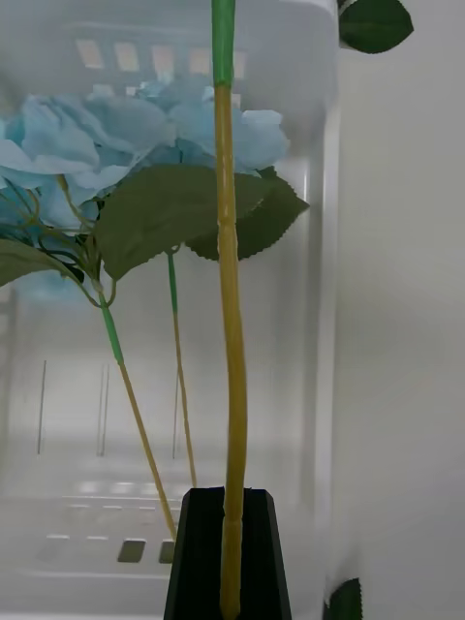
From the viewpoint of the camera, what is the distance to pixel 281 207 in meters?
0.318

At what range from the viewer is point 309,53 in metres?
0.257

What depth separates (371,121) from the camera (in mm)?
347

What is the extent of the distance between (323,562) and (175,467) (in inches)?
5.71

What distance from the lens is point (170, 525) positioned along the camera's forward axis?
0.277 metres

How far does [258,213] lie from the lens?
1.023 ft

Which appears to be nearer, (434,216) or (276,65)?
(276,65)

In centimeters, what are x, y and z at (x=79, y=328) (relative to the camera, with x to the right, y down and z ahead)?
(-12.4, 1.5, 31.3)

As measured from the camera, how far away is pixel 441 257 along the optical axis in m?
0.341

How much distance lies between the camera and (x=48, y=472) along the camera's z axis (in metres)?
0.298

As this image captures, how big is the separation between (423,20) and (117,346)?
41.4 centimetres

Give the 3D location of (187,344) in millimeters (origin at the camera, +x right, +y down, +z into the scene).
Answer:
(-36, 29, 317)

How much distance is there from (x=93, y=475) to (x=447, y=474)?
0.300 m

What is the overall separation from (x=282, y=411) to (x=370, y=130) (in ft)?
0.873

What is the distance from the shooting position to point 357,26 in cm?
34.2

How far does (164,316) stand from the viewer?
0.318 meters

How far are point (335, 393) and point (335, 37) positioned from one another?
26.5 centimetres

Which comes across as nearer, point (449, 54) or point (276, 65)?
point (276, 65)

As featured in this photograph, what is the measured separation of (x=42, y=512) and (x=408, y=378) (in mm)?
311

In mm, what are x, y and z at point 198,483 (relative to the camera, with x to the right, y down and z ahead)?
(-26, 142, 309)
